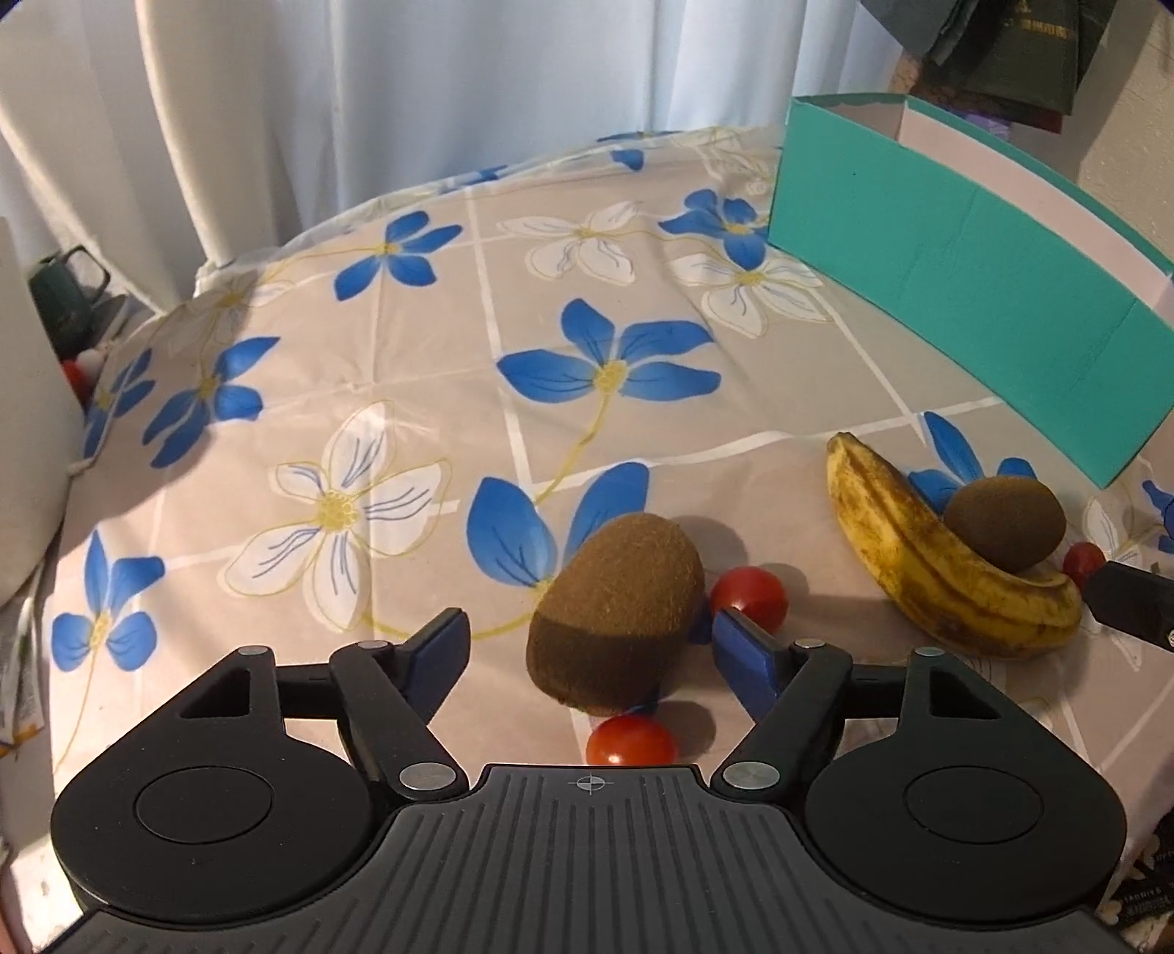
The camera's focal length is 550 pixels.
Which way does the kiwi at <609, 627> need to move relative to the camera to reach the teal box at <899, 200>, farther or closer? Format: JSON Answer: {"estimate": "farther"}
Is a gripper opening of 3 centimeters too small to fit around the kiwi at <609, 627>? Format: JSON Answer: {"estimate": true}
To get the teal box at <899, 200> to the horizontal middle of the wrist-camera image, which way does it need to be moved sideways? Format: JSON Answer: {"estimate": "left"}
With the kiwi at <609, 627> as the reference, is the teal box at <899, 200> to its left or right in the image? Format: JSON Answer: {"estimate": "right"}
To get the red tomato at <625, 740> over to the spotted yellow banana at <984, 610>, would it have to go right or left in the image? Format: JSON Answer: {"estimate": "right"}
